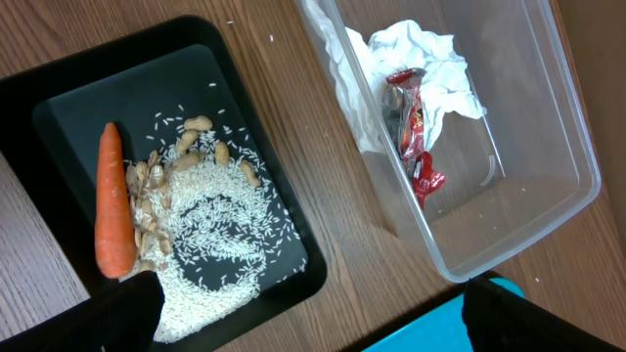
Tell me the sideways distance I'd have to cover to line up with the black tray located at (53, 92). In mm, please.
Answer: left: 224 mm
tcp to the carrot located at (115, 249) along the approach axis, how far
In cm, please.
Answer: 14.2 cm
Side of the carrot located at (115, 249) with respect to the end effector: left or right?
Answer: left
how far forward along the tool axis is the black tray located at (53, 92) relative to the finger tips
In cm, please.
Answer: 20.3 cm
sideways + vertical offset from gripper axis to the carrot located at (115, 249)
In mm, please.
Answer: left: 169 mm, then down: 101 mm
